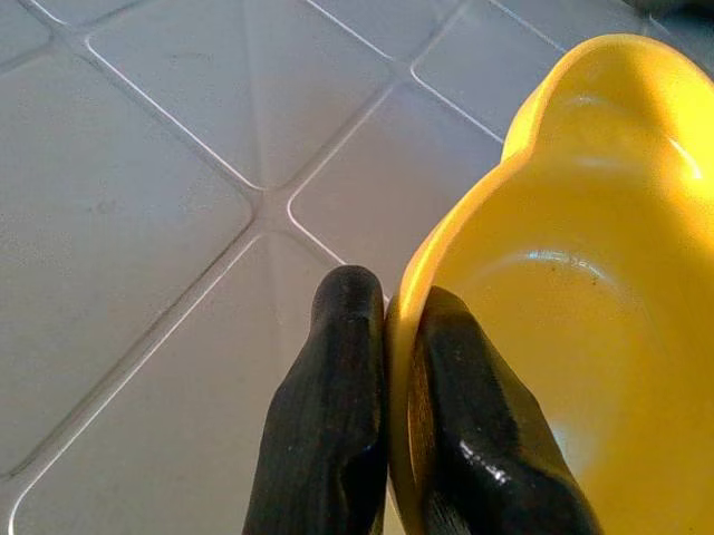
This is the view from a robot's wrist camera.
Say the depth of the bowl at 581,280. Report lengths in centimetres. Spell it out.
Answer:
Thirteen centimetres
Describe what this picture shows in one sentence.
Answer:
Two black gripper fingers pinch the rim of a shiny yellow bowl-like container above a grey tiled surface.
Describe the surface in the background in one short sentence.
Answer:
It is a grey, tile-patterned surface with grooves between the squares.
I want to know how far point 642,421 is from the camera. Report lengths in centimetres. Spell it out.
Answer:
Thirteen centimetres
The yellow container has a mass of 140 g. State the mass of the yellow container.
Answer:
The yellow container has a mass of 140 g.
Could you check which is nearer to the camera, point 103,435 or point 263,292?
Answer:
Point 103,435
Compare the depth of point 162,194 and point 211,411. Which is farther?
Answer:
Point 162,194
